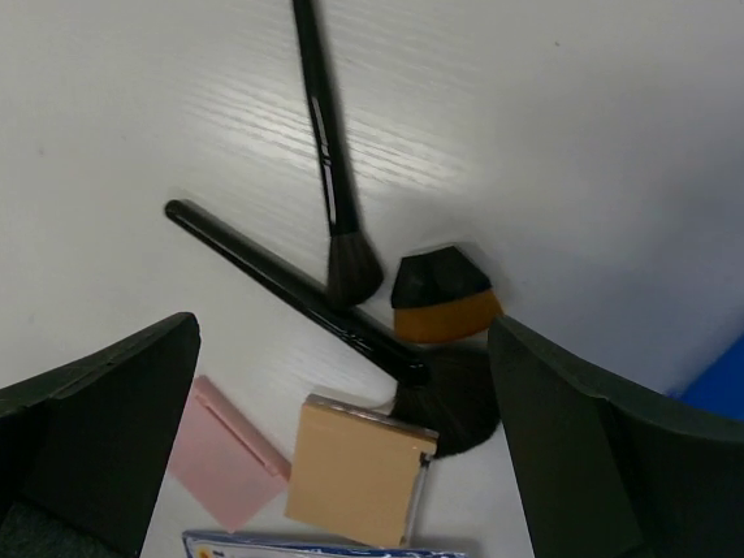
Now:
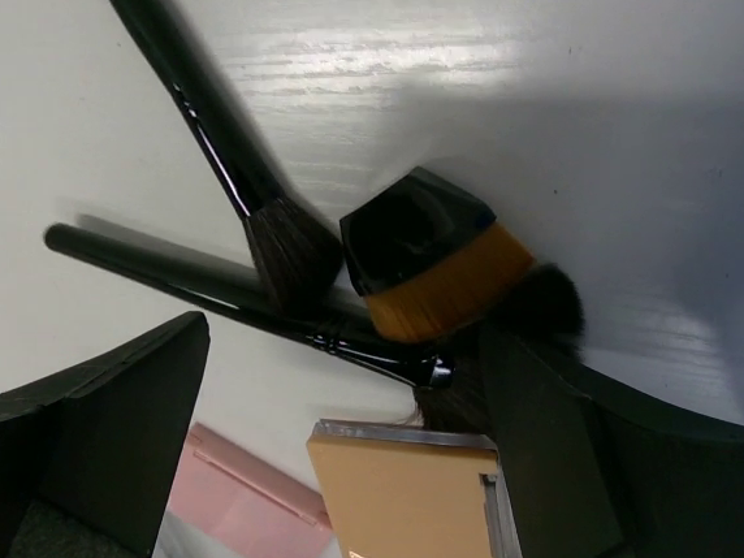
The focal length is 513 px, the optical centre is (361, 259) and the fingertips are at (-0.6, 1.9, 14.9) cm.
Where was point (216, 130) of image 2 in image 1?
[338, 175]
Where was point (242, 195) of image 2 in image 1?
[339, 222]
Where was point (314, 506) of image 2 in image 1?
[277, 460]
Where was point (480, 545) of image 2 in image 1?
[399, 510]
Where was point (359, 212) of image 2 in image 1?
[412, 258]
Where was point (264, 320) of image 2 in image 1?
[313, 312]
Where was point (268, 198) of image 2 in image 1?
[353, 229]
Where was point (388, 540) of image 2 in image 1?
[327, 495]
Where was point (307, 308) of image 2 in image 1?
[348, 311]
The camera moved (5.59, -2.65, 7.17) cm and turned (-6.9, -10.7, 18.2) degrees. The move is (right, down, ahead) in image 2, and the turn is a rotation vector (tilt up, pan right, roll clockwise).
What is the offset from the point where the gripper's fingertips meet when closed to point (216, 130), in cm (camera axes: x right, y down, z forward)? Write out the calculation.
In image 1: (338, 175)
Lens distortion: small
Without the rotation = (338, 175) rotated by (6.9, 10.7, -18.2) degrees = (397, 107)
Disparity in x = 397 - 216 = 181 px
Pixels from centre = 397 - 361 = 36 px
Depth = (focal length · move right - pixels from centre · move ahead) / disparity = (513 · 5.59 - 36 · 7.17) / 181 = (2867.67 - 258.12) / 181 = 2609.55 / 181 = 14.4 cm
Right of the camera = (x - centre x) · depth / focal length = (216 - 361) · 14.4 / 513 = -4.1 cm
Down from the camera = (y - centre y) · depth / focal length = (130 - 259) · 14.4 / 513 = -3.6 cm
From the fingertips = (right, down, depth) - fingertips = (-4.1, -3.6, 14.4) - (-0.6, 1.9, 14.9) = (-3.5, -5.5, -0.5) cm
Between the fingers? no
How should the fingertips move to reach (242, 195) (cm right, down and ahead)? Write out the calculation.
In image 1: (339, 222)
Lens distortion: small
Without the rotation = (339, 222) rotated by (6.9, 10.7, -18.2) degrees = (413, 153)
Disparity in x = 413 - 242 = 171 px
Pixels from centre = 413 - 361 = 52 px
Depth = (focal length · move right - pixels from centre · move ahead) / disparity = (513 · 5.59 - 52 · 7.17) / 171 = (2867.67 - 372.84) / 171 = 2494.83 / 171 = 14.6 cm
Right of the camera = (x - centre x) · depth / focal length = (242 - 361) · 14.6 / 513 = -3.4 cm
Down from the camera = (y - centre y) · depth / focal length = (195 - 259) · 14.6 / 513 = -1.8 cm
From the fingertips = (right, down, depth) - fingertips = (-3.4, -1.8, 14.6) - (-0.6, 1.9, 14.9) = (-2.8, -3.7, -0.3) cm
Between the fingers? no
